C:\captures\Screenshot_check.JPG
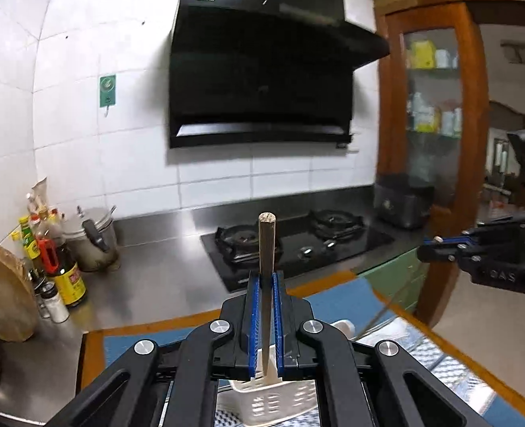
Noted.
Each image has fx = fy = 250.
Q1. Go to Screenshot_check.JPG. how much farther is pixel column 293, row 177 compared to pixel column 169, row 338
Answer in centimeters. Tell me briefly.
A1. Something like 76.5 cm.

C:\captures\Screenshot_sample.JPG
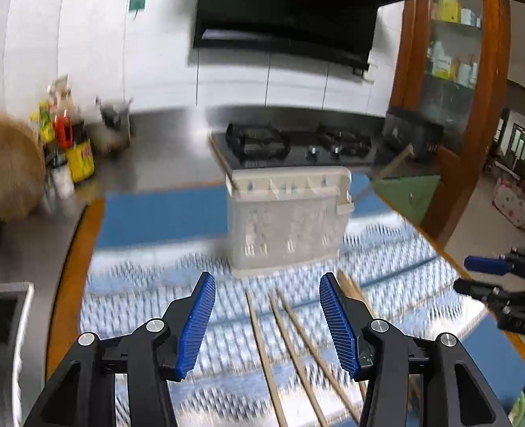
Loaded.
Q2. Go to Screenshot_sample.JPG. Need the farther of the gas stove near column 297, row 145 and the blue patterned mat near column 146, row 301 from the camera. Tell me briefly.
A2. The more distant is the gas stove.

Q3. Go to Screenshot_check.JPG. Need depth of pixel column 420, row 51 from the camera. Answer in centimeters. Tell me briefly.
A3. 97.4 cm, roughly.

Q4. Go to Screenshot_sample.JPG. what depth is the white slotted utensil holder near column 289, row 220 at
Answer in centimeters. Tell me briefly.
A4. The camera is 33.1 cm from the white slotted utensil holder near column 289, row 220.

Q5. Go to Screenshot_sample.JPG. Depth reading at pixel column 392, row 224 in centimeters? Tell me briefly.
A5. It's about 52.1 cm away.

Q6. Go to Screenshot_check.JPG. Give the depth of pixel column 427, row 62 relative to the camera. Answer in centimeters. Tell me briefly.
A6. Looks like 96.4 cm.

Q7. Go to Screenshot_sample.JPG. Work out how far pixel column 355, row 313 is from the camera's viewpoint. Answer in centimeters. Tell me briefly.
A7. The depth is 8.3 cm.

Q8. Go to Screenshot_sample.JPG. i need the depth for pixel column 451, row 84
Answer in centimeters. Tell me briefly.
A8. The camera is 93.1 cm from pixel column 451, row 84.

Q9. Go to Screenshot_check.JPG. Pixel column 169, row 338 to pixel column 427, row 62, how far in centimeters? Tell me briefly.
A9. roughly 169.3 cm

